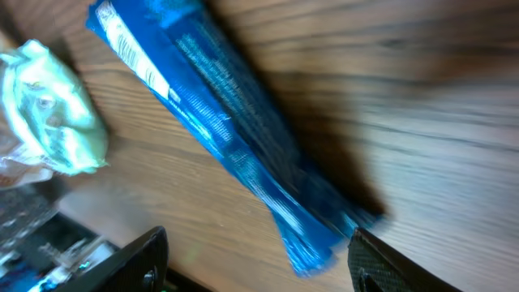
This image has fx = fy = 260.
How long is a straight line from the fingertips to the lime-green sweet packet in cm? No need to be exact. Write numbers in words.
Twenty-two centimetres.

